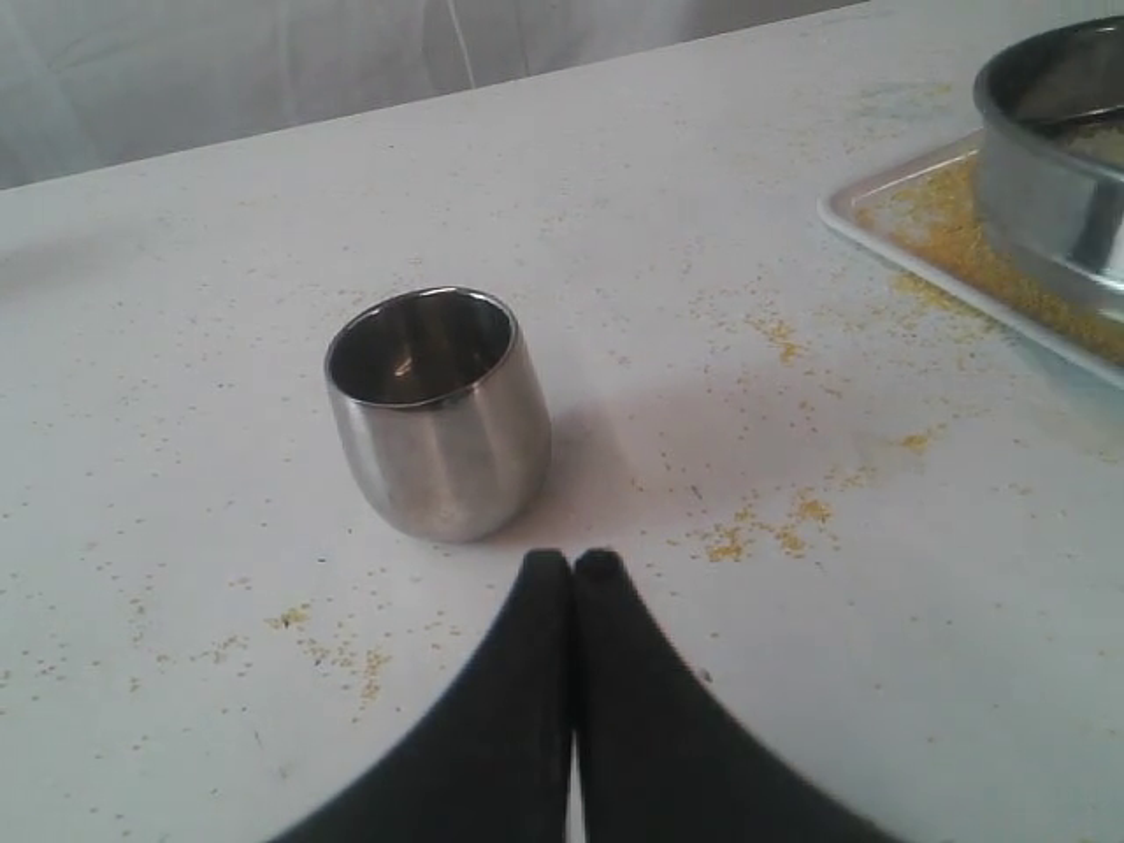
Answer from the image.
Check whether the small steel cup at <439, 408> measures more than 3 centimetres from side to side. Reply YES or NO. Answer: YES.
